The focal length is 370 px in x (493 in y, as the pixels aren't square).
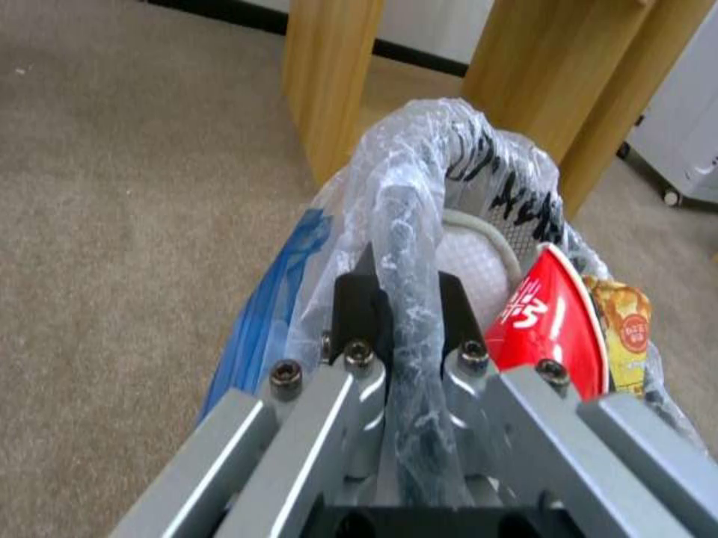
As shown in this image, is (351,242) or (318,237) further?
(318,237)

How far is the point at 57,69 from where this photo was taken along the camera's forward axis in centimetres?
63.6

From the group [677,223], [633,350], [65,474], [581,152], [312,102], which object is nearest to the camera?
[633,350]

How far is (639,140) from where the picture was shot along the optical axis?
143.1 centimetres

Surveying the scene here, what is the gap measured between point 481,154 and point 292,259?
92 millimetres

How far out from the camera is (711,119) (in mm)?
1237

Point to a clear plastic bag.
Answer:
(419, 172)

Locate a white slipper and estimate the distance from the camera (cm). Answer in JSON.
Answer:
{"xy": [471, 262], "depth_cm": 15.9}

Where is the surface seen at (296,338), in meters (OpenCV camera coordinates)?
(-0.022, 0.018, 0.124)

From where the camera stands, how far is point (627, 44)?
0.707 meters

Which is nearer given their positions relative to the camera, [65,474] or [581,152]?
[65,474]

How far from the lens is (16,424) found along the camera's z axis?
12.83 inches

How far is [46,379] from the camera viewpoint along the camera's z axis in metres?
0.355

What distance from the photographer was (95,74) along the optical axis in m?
0.663

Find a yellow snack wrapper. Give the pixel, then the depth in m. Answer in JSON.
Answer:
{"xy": [628, 329], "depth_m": 0.189}

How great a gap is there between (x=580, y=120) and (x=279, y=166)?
66.0 centimetres

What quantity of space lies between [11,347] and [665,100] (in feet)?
6.216

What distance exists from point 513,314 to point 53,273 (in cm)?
50.7

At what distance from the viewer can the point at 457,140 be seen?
0.499 feet

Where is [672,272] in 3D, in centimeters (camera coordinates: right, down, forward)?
(88.6, 1.1, 100.8)
